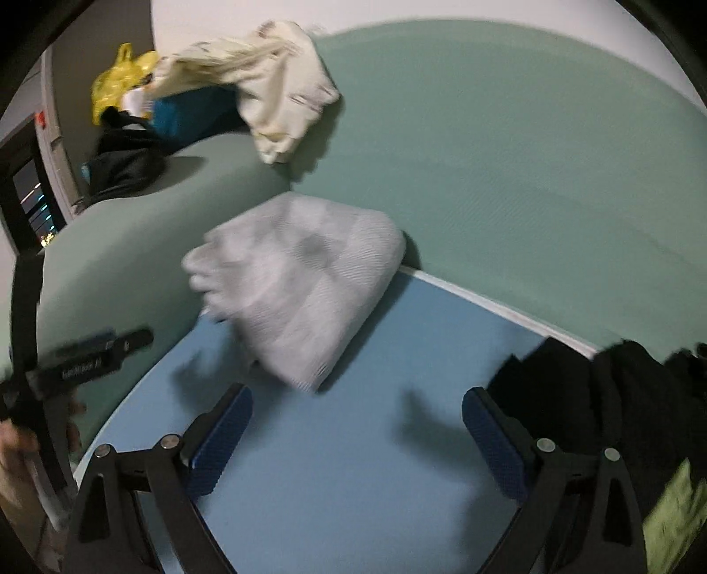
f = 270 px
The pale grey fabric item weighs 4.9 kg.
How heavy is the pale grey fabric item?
4.9 kg
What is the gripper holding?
Nothing
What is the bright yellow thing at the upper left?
A plastic bag
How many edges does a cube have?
A cube has twelve edges.
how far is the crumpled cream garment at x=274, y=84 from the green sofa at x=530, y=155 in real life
Around 13.7 inches.
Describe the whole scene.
A gripper with two open fingers faces a blue surface bordered by green padded sides. A pale grey, folded-looking fabric item sits near the back corner, with cream cloth, a yellow bag and dark items piled on the ledge above it. Dark fabric lies at the right, and a hand holds a black device at the left.
